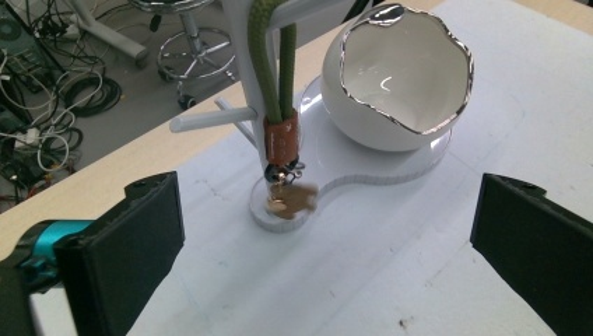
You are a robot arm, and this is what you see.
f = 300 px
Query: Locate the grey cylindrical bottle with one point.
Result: not in the image
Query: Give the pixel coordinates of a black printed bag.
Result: black printed bag not visible
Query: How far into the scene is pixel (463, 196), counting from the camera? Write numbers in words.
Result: twenty-nine centimetres
